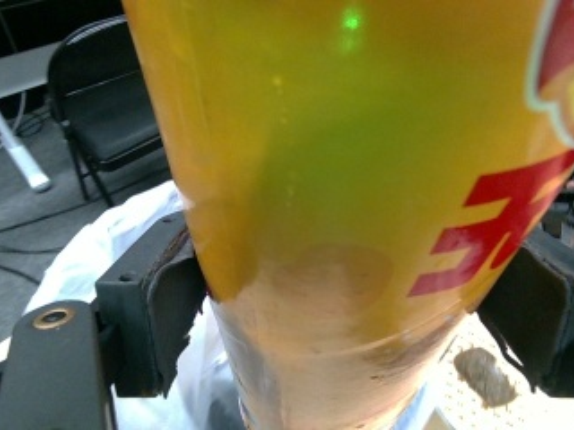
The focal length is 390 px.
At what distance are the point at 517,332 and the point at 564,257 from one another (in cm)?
1.9

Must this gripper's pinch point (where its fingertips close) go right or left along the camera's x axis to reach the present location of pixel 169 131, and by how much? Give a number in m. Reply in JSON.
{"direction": "left", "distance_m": 0.031}

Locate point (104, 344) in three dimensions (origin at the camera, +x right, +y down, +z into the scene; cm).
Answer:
(-3.0, 2.2, 6.6)

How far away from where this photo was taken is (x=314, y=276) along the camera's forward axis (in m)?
0.057

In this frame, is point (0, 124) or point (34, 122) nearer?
point (0, 124)

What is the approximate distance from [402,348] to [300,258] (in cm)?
3.2

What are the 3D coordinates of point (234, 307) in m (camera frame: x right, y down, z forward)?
(-0.010, 0.017, 0.072)

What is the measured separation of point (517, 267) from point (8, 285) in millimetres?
1623

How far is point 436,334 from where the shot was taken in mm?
72

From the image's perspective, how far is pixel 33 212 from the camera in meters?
1.588

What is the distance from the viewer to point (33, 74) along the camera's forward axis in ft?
5.884

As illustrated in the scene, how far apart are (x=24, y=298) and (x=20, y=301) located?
0.015 metres

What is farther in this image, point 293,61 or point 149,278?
point 149,278

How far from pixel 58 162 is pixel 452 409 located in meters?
1.929

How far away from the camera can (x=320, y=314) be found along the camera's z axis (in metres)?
0.063

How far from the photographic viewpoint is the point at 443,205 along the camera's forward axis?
0.155ft

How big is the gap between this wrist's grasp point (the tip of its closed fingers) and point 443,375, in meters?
0.319

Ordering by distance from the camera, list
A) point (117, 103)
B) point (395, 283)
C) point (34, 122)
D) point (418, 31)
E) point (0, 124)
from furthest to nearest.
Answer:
1. point (34, 122)
2. point (0, 124)
3. point (117, 103)
4. point (395, 283)
5. point (418, 31)

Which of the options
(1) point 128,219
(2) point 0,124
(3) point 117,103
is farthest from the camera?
(2) point 0,124

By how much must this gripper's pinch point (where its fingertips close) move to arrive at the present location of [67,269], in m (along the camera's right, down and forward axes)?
(-0.153, 0.027, 0.138)

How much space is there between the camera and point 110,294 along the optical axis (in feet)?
0.227

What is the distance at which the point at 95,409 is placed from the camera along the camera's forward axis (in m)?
0.050

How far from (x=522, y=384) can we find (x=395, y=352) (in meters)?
0.370

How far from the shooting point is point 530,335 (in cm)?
7.6

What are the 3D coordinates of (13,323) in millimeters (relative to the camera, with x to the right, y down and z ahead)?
(-858, 341, 1256)

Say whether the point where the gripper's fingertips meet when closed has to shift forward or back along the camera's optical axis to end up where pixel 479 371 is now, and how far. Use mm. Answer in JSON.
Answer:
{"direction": "forward", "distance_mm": 242}

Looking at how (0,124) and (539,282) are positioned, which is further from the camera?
(0,124)
